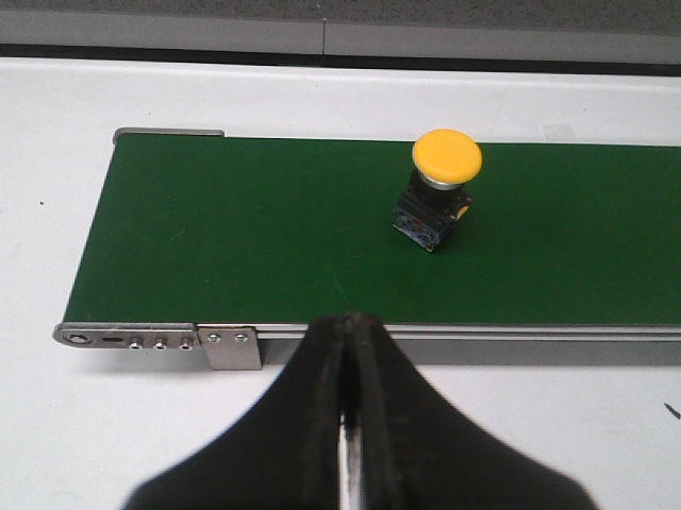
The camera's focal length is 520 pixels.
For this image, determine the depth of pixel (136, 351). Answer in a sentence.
Along the camera's viewing axis, pixel (136, 351) is 0.362 metres out.
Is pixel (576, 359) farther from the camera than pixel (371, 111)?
No
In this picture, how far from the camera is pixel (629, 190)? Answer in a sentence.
In camera coordinates, pixel (629, 190) has a depth of 0.375 metres.
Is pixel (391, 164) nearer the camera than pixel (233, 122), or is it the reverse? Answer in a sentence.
Between pixel (391, 164) and pixel (233, 122), the one more in the foreground is pixel (391, 164).
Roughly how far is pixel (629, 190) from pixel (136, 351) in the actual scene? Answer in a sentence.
Pixel (136, 351) lies at a distance from pixel (629, 190) of about 0.364 metres.
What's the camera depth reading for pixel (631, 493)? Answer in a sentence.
The camera depth at pixel (631, 493) is 0.329 metres.
